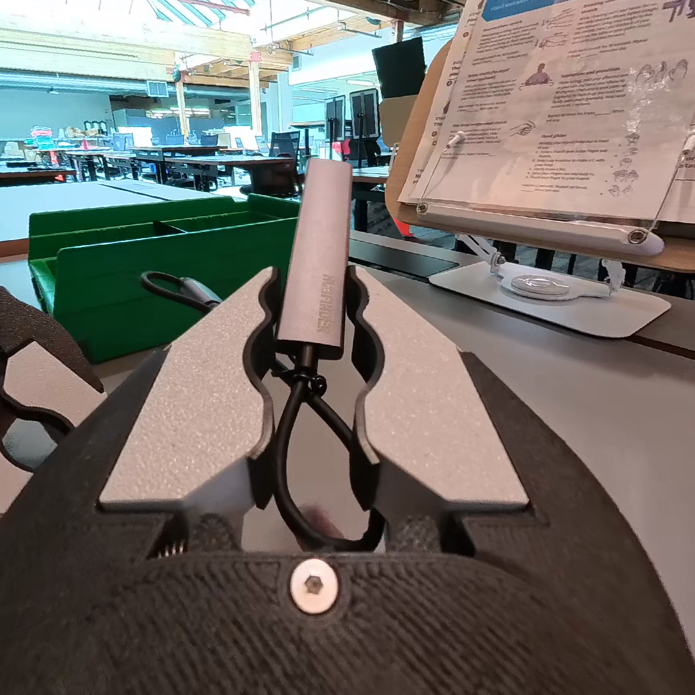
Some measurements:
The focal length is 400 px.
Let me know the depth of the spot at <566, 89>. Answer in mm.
374 millimeters
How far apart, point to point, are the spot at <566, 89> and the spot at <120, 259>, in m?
0.429 meters
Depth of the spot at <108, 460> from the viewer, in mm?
68 millimeters
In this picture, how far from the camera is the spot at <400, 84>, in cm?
183.6 centimeters
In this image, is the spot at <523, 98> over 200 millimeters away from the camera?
yes
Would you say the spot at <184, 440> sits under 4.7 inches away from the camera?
yes
